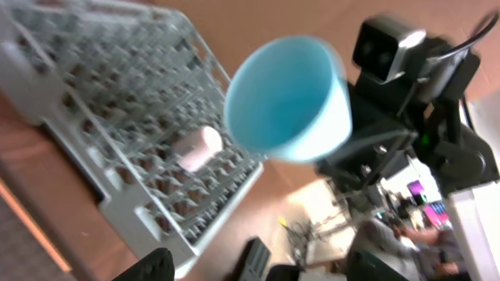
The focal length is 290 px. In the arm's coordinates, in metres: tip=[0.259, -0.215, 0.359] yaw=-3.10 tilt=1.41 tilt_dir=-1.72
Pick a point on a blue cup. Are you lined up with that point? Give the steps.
Blue cup: at (287, 116)
Going straight down, the gripper lands: below the picture
Gap right in the picture ≈ 0.036 m
Gap up in the picture ≈ 0.139 m
Picture right, in the arm's axes = (cos(yaw), sin(yaw)) = (cos(-3.10), sin(-3.10)) = (-0.999, -0.042)
Picture up, in the arm's axes = (-sin(yaw), cos(yaw)) = (0.042, -0.999)
Move = gap right · picture right + gap up · picture up = 0.036 · (-0.999, -0.042) + 0.139 · (0.042, -0.999) = (-0.030, -0.140) m
Target = tip + move = (0.259, -0.215) + (-0.030, -0.140) = (0.229, -0.355) m
Distance to move = √((-0.030)² + (-0.140)²) = 0.143 m
Lined up (within 0.02 m)? 0.143 ≥ 0.02, so no
